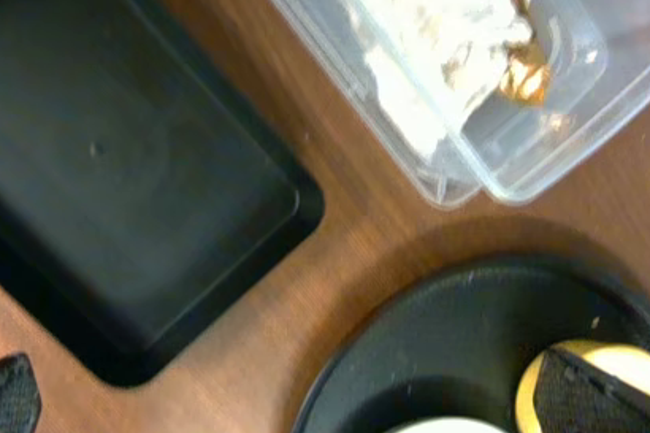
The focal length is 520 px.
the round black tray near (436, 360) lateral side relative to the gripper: Right.
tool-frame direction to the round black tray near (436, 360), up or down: Down.
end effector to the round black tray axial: 23.4 centimeters.
